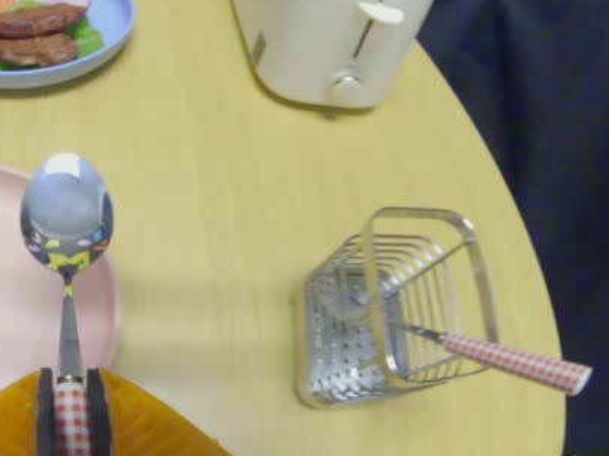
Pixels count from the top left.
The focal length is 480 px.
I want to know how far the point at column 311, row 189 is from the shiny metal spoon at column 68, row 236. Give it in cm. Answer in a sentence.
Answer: It's about 23.8 cm.
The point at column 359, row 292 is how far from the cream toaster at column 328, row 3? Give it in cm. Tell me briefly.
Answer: Roughly 22.5 cm.
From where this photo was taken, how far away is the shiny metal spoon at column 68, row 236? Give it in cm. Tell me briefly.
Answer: Looks like 15.7 cm.
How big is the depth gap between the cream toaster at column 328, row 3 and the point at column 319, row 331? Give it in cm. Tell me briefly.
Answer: 4.2 cm farther.
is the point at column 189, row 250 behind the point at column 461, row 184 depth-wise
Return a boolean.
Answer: False
